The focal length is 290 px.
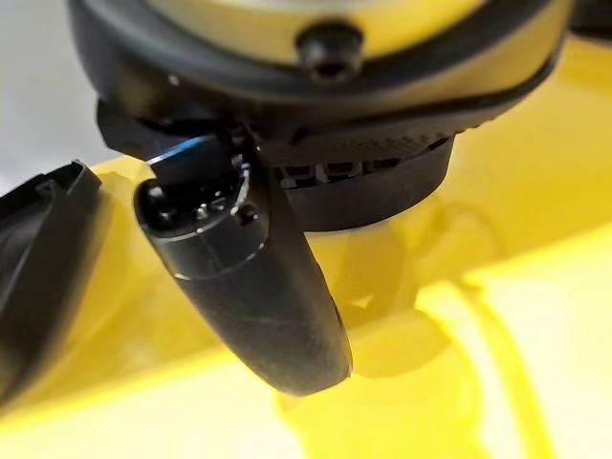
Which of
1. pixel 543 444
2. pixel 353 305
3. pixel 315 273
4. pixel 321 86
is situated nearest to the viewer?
pixel 321 86

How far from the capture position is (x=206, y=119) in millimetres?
53

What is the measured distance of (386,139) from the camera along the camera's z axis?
6.2 cm

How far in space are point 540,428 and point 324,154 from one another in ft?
0.372

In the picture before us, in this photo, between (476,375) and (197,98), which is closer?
(197,98)

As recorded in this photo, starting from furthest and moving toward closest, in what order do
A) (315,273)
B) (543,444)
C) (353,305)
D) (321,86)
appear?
(353,305) → (543,444) → (315,273) → (321,86)

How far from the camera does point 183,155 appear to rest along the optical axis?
0.165 feet

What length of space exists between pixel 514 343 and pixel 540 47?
0.348 ft

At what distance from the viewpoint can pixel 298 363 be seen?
0.223 feet

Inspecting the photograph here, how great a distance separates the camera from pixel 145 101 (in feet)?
0.165

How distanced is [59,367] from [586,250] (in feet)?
0.903

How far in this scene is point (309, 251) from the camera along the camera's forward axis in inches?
2.57

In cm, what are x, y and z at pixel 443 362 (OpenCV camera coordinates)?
(5.4, 4.9, 11.2)

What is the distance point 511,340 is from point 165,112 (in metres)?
0.137

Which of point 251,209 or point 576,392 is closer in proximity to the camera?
point 251,209

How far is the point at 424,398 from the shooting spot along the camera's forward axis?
0.349 feet

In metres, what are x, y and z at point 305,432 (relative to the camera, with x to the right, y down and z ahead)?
(0.000, 0.072, 0.106)

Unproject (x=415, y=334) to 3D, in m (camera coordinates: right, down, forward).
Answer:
(0.047, 0.040, 0.121)

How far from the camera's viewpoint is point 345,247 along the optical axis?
0.530ft

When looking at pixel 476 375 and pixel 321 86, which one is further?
pixel 476 375

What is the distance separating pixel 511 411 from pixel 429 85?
0.112 meters

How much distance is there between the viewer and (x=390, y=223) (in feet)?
0.539
